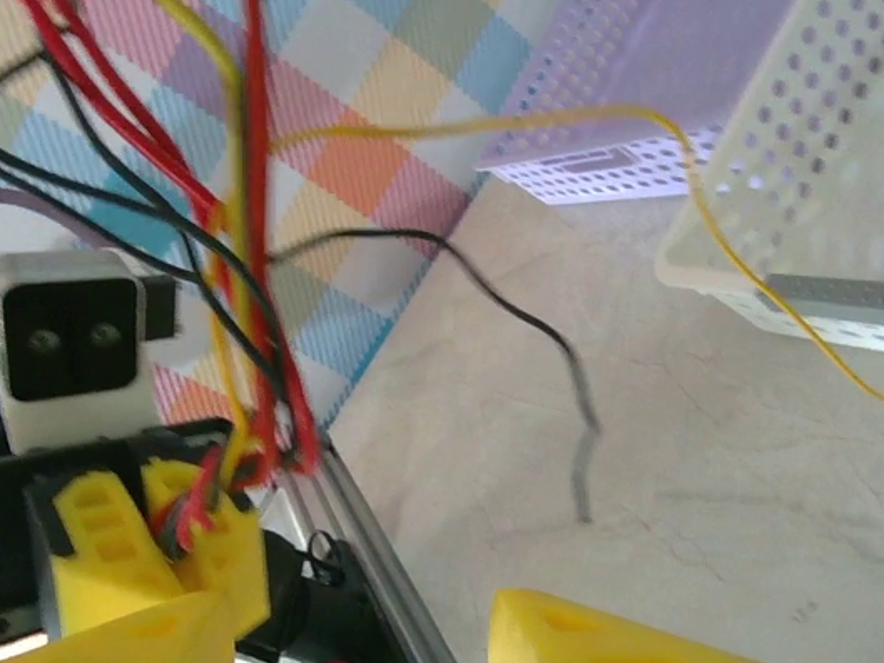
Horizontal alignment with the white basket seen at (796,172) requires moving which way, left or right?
Right.
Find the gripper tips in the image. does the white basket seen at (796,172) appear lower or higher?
Higher.
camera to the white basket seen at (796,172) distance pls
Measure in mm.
343 mm.
